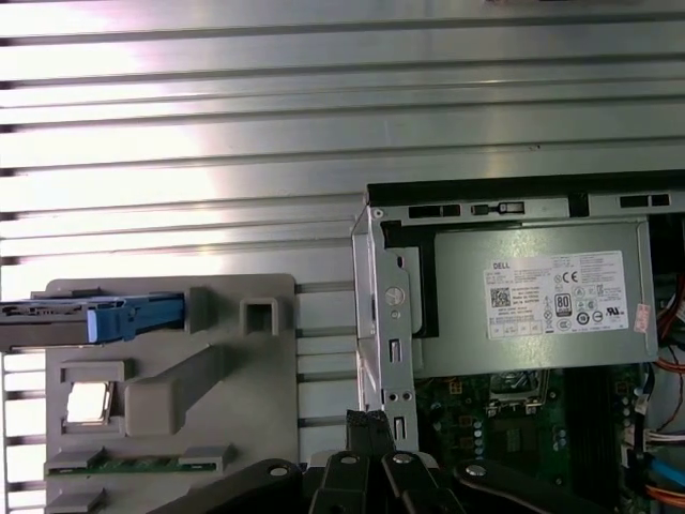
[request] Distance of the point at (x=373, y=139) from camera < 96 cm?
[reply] yep
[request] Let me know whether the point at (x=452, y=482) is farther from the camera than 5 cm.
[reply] yep
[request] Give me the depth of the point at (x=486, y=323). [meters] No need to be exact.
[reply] 0.22 m
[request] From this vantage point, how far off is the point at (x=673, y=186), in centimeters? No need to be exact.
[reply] 22 cm
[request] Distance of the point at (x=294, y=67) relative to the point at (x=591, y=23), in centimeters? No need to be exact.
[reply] 28 cm
